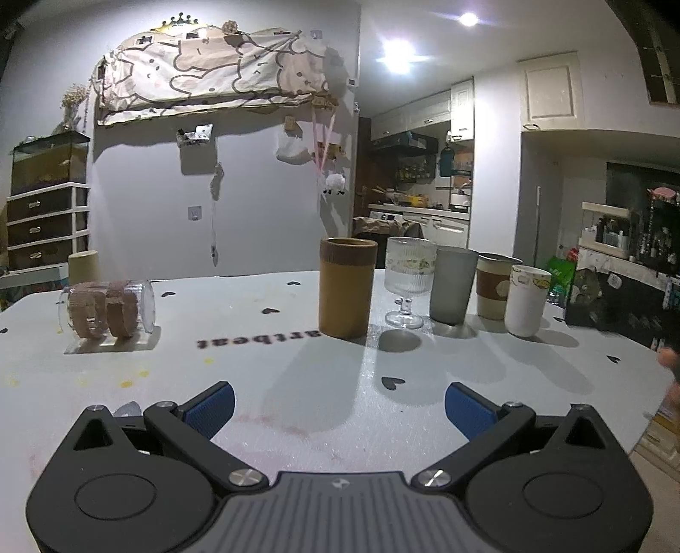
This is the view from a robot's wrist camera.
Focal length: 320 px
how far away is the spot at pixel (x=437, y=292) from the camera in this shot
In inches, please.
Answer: Estimated at 18.5in.
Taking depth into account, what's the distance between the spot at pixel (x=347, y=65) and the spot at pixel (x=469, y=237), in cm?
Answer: I get 141.1cm.
